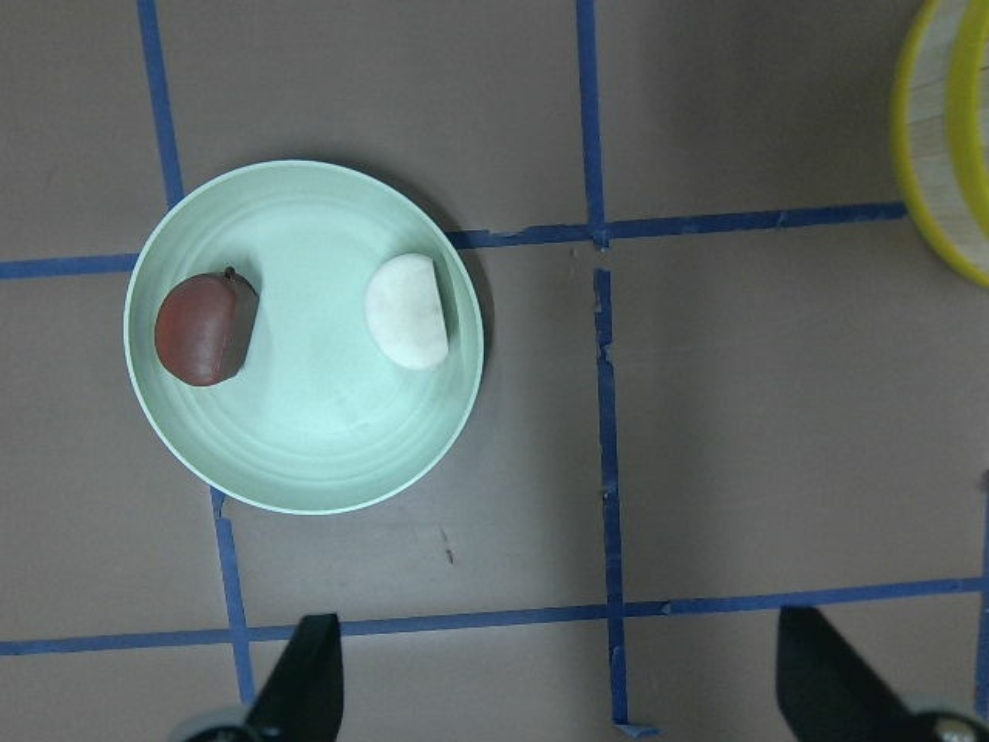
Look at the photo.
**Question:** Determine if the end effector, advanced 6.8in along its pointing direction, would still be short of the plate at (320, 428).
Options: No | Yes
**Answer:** Yes

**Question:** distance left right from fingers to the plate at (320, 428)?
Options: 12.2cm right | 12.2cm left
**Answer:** 12.2cm left

